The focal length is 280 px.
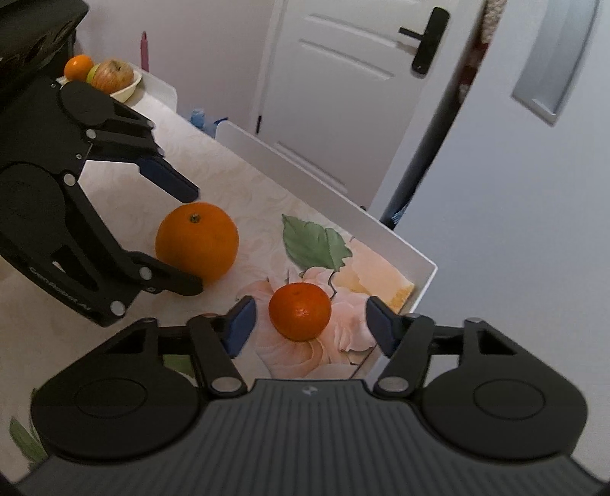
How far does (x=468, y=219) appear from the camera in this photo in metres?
0.245

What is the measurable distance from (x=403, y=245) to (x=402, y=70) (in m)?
0.953

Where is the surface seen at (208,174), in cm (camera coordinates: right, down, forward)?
(-10.2, -6.2, 27.3)

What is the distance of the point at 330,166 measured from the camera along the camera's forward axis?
4.309 ft

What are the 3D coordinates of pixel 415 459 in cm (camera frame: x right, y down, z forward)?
(1.8, 3.8, 3.4)

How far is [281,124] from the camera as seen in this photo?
1375mm

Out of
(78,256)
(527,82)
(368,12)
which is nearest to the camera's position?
(78,256)

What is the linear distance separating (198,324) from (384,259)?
17.8 centimetres

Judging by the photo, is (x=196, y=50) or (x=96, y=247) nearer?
(x=96, y=247)

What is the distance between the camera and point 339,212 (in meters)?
0.246

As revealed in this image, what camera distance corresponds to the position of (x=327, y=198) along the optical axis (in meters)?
0.248

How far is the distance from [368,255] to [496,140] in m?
0.153

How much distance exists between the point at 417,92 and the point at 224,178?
0.915 metres

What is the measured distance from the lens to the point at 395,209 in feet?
1.006

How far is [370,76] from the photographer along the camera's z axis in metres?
0.976

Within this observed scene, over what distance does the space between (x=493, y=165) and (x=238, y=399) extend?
0.255 metres

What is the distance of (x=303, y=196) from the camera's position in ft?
0.867

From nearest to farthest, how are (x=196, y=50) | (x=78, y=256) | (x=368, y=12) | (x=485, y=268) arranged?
(x=78, y=256) → (x=485, y=268) → (x=368, y=12) → (x=196, y=50)

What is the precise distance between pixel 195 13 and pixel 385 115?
34.74 inches

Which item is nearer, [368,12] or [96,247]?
[96,247]

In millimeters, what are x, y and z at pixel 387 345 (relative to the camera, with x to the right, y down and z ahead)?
(30, 42, 101)

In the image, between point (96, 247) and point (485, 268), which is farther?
point (485, 268)

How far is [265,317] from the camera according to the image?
0.607ft
